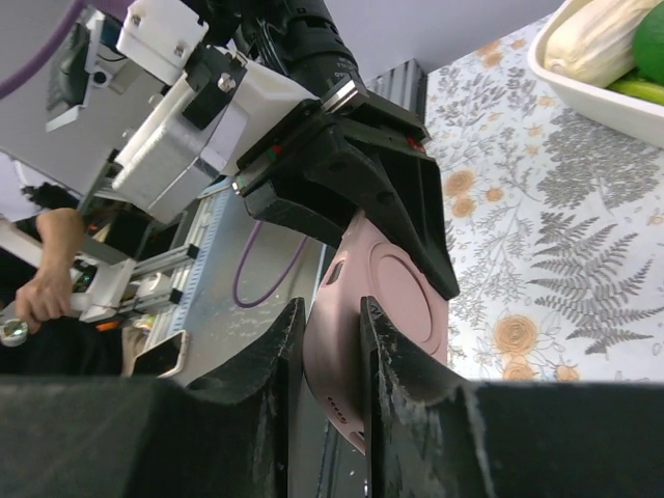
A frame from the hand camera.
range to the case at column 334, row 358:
13.4 centimeters
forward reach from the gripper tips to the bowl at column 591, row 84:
30.4 centimeters
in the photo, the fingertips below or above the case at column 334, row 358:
above
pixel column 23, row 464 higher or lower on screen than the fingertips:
lower
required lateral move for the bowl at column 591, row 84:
right
